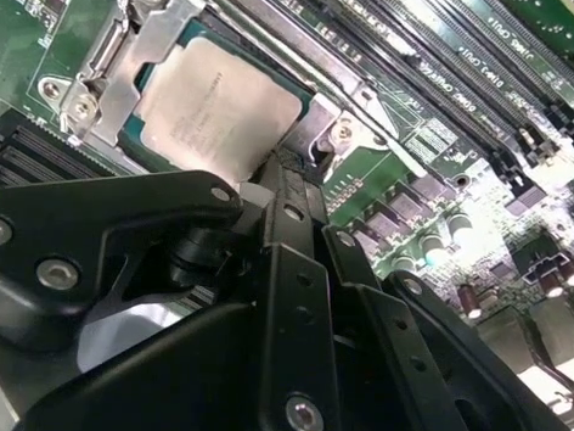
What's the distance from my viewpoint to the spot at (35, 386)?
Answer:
About 6.2 cm from the camera.
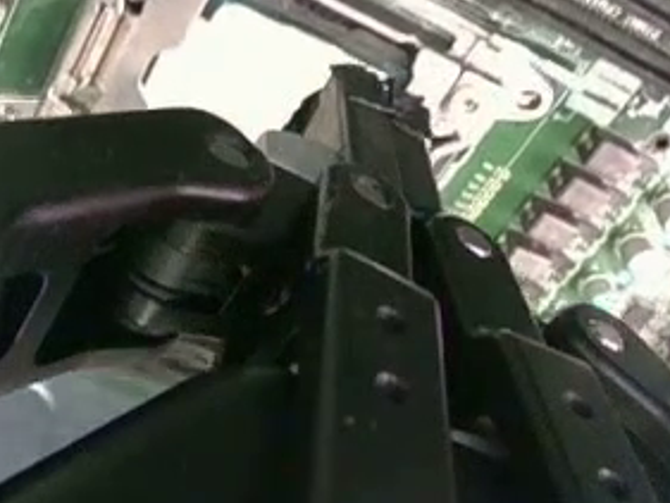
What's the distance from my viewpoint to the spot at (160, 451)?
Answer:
About 7.4 cm from the camera.
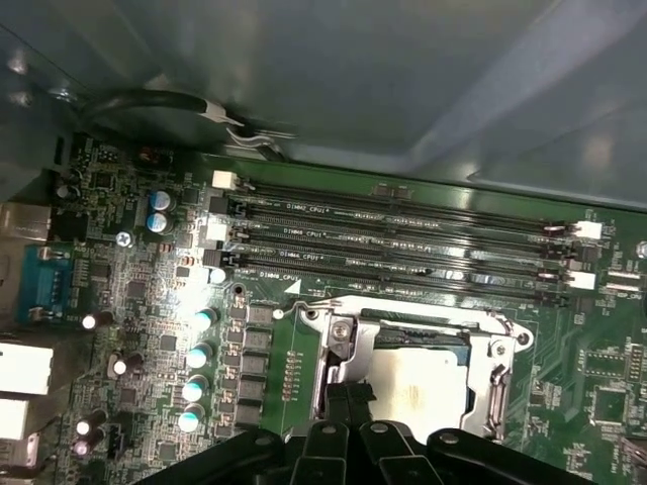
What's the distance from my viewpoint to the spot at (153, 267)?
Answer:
About 16.9 cm from the camera.
